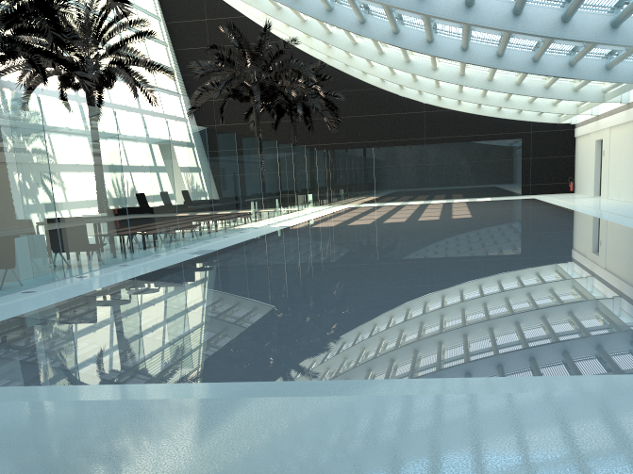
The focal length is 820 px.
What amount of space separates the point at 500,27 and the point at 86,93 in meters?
12.9

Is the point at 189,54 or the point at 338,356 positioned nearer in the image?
the point at 338,356

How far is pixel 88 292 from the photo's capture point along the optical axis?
11379 millimetres

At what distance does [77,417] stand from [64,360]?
209cm

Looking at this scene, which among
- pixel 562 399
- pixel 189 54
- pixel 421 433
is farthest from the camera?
pixel 189 54

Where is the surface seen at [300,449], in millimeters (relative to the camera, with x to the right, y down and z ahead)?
(-81, 1021, 3907)

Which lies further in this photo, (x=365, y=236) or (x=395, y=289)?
(x=365, y=236)

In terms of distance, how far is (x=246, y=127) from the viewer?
43.8 m

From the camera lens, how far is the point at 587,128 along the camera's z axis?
3755 cm

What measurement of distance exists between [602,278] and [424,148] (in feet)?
104

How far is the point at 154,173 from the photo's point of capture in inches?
680

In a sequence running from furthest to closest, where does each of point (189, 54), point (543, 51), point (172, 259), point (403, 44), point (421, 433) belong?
1. point (189, 54)
2. point (403, 44)
3. point (543, 51)
4. point (172, 259)
5. point (421, 433)

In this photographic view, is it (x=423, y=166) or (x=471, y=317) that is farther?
(x=423, y=166)

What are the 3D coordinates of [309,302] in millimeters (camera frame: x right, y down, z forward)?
(-73, 726, 9205)

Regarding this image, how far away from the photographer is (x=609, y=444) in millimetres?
3703

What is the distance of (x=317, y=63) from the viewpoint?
130 ft

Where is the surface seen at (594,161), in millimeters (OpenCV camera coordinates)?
(11664, -3095, 35571)

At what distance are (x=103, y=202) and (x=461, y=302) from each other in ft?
26.5

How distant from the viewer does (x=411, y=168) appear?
1629 inches

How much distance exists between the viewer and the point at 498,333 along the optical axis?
6.82 m

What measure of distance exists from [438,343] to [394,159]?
116 ft

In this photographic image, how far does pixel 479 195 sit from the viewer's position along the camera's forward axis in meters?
40.9

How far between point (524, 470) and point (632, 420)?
94 cm
